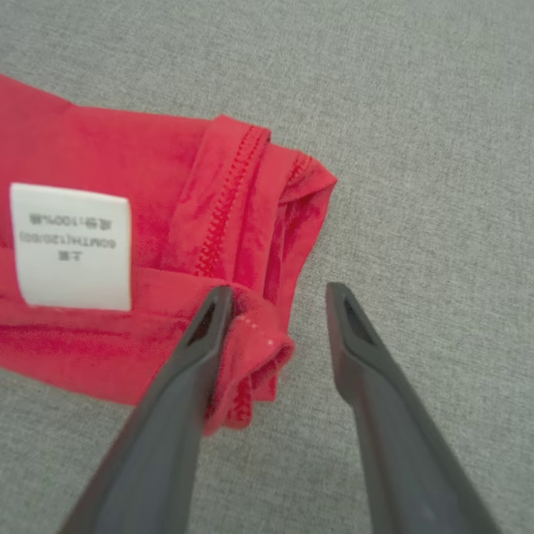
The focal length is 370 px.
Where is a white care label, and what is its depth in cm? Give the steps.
Pixel: (72, 247)
Edges: (15, 246), (130, 246)
Apparent span = 130 − 15 = 115 px
True span ≈ 2.7 cm
Distance from the camera = focal length × true span ÷ apparent span = 370 × 2.7 ÷ 115 = 8.7 cm
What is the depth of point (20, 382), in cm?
11.9
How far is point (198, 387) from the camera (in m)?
0.08
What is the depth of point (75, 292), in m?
0.10
